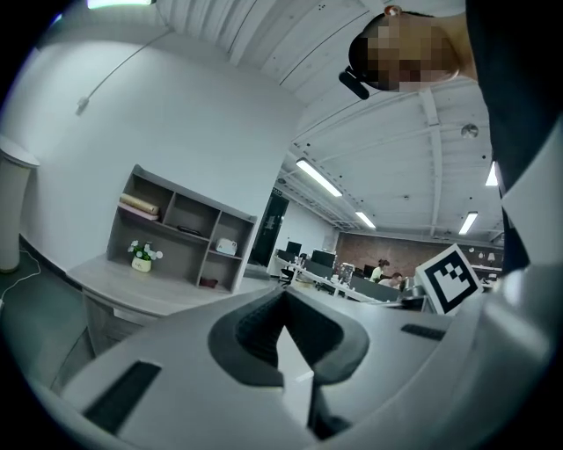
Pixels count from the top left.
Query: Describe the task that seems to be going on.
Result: A person seems to be holding or moving a gripper near a desk, but it isn't clear what for.
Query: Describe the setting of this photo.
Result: It is an open office with desks, white walls and a white ceiling with strip lights.
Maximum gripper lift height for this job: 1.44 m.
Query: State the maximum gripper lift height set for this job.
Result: 1.44 m
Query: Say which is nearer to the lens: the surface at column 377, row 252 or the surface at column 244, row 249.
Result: The surface at column 244, row 249.
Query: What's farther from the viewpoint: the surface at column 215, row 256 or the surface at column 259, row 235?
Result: The surface at column 259, row 235.
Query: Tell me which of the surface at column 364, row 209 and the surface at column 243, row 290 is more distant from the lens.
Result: The surface at column 364, row 209.
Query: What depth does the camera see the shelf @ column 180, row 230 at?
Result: 2.2 feet.
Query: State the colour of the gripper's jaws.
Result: The gripper's jaws are black or dark grey.
